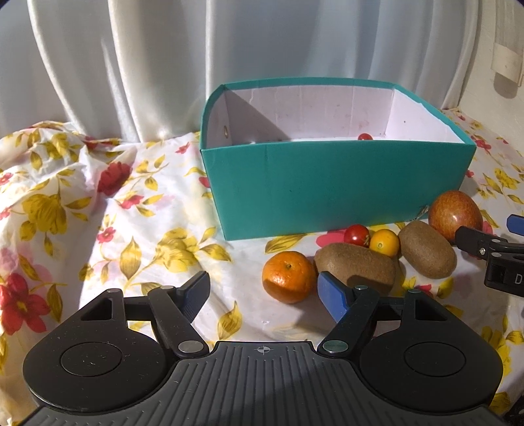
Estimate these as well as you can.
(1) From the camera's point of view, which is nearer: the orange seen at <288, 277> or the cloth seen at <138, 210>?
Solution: orange
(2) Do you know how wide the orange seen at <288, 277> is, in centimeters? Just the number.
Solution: 4.4
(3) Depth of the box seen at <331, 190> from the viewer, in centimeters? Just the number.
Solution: 21.3
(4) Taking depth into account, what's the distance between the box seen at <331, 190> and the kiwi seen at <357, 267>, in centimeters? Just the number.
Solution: 7.2
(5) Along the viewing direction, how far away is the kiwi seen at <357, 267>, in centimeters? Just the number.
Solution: 18.6
